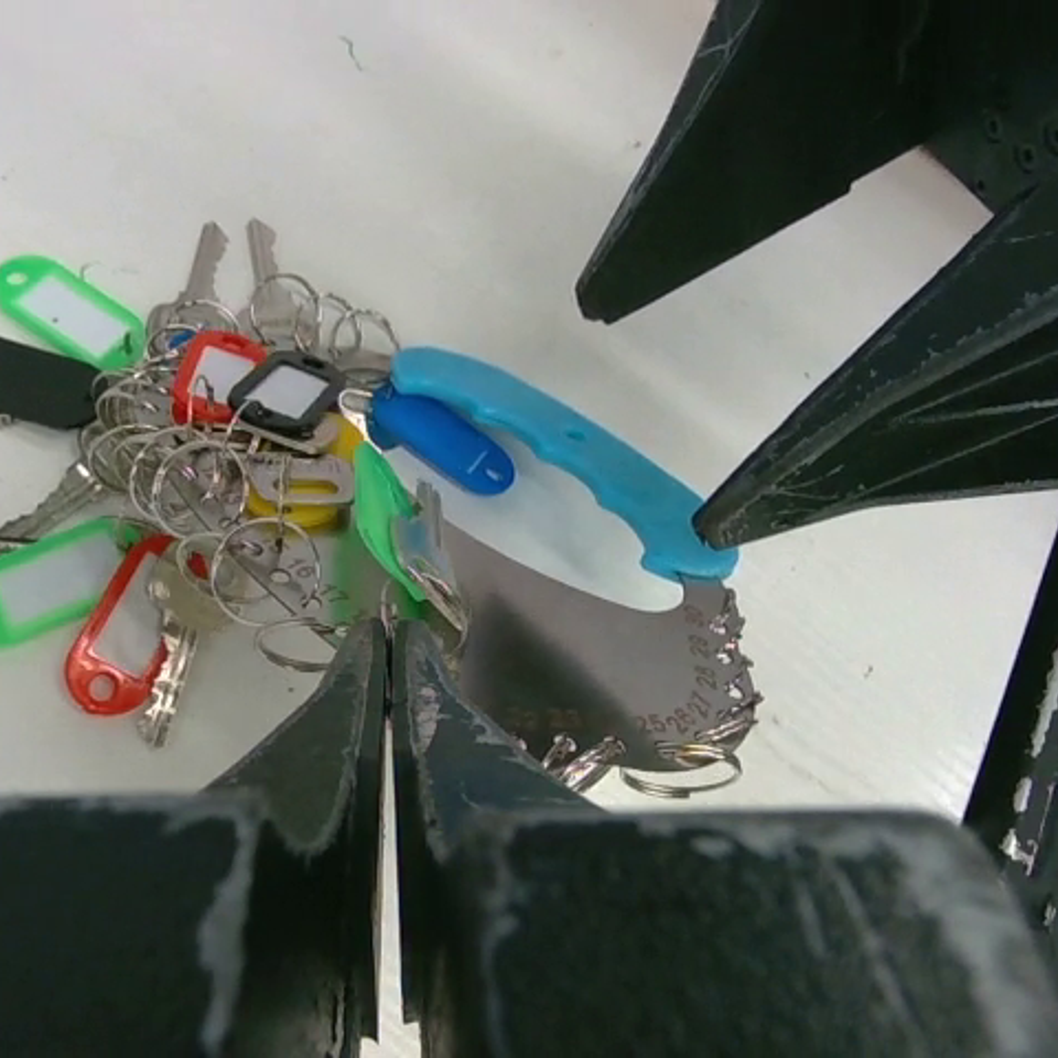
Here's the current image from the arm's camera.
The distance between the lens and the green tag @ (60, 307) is 24.3 centimeters.
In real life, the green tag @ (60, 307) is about 4.8 centimeters long.
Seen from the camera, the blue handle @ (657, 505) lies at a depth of 21.1 centimeters.
